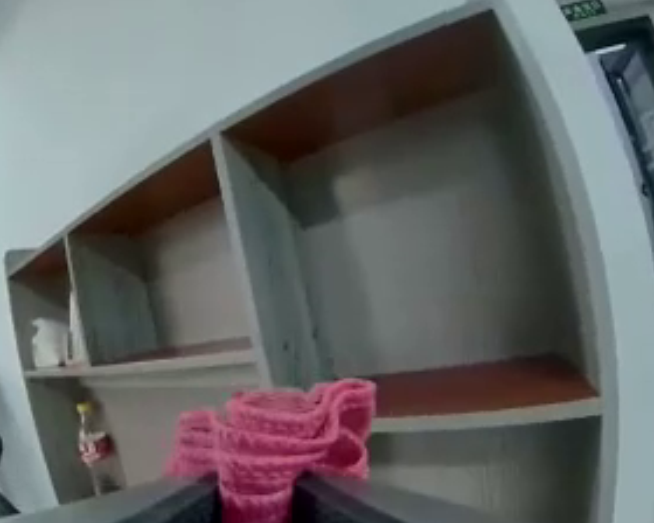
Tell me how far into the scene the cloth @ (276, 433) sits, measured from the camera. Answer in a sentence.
That's 95 millimetres.
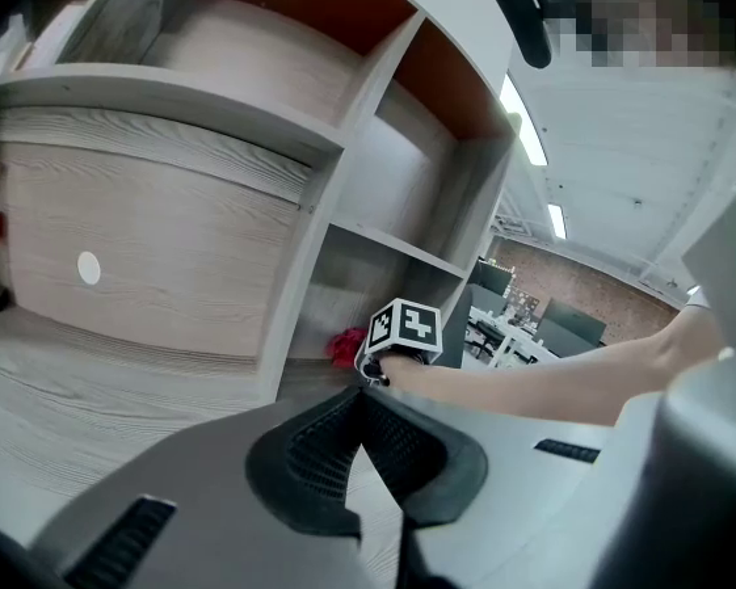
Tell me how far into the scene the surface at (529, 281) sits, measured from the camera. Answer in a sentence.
That's 4037 millimetres.
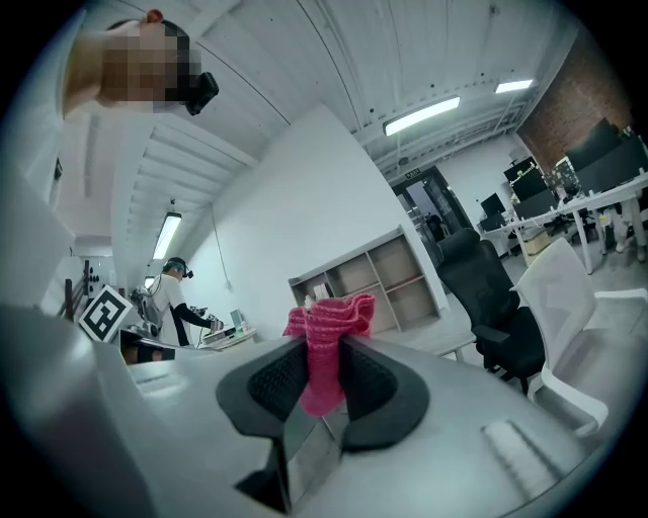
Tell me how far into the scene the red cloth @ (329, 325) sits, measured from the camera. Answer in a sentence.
That's 97 millimetres.
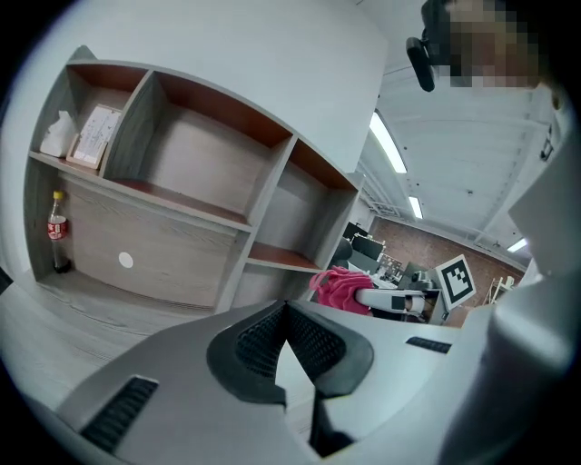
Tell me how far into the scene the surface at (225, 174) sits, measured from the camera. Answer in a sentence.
That's 320 millimetres.
